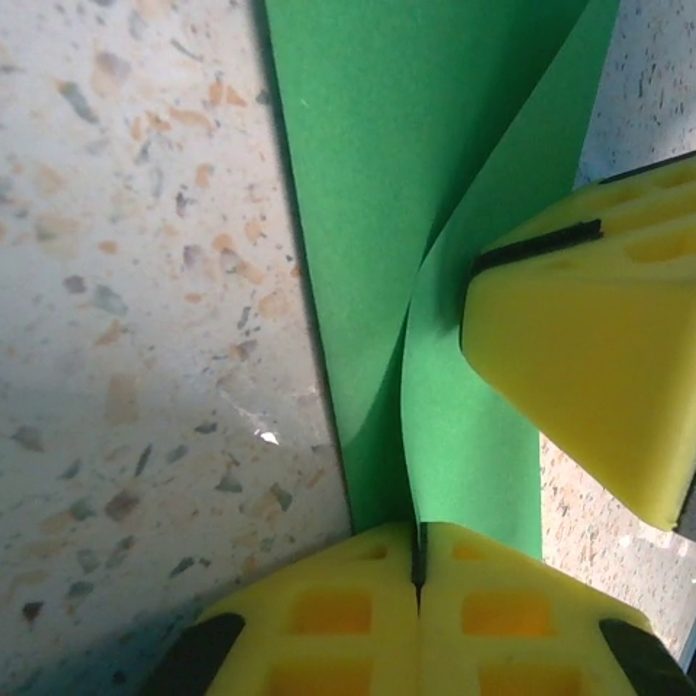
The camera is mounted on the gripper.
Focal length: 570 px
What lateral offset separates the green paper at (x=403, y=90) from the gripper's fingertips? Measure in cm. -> 0.3 to the left
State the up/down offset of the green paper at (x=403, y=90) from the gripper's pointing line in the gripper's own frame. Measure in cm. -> 6.9 up
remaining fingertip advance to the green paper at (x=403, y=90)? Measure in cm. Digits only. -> 1.7
